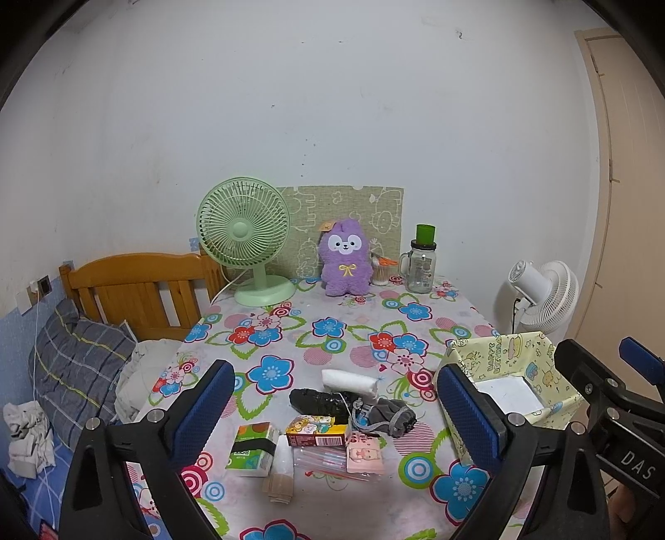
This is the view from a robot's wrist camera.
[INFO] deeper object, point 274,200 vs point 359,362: Point 274,200.
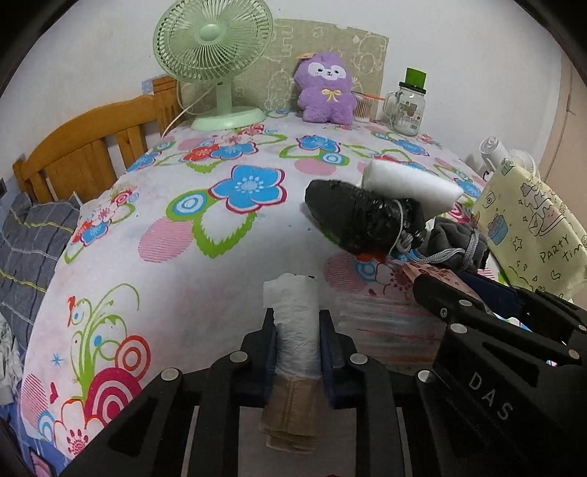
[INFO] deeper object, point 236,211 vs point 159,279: Point 236,211.
